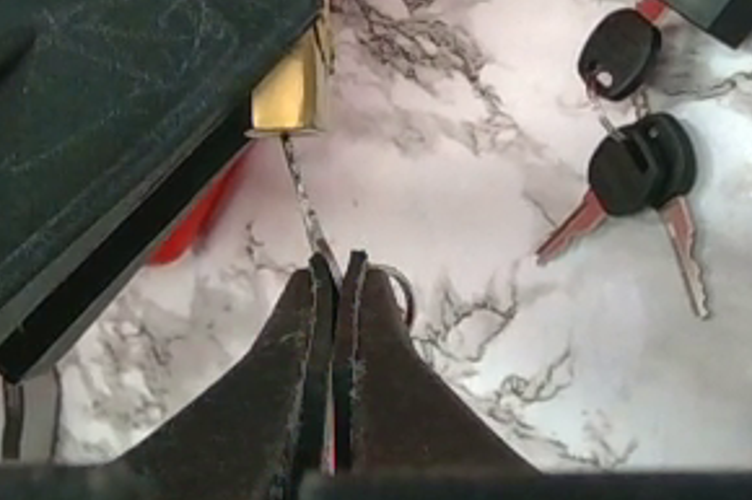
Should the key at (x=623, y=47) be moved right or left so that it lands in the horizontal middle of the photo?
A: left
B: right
A
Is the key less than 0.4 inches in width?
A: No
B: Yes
A
